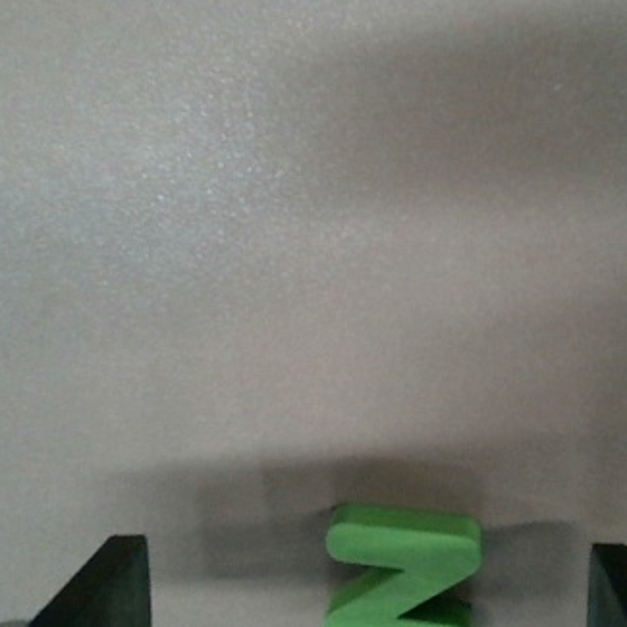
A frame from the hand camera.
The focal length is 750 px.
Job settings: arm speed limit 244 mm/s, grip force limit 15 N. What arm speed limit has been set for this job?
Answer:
The arm speed limit is 244 mm/s.
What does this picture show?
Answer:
A green, letter-shaped piece lies on a plain greyish surface between two dark gripper fingertips at the bottom of the view.
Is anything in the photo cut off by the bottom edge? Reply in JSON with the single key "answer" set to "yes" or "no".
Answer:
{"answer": "yes"}
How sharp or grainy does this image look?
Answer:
Slightly soft and grainy
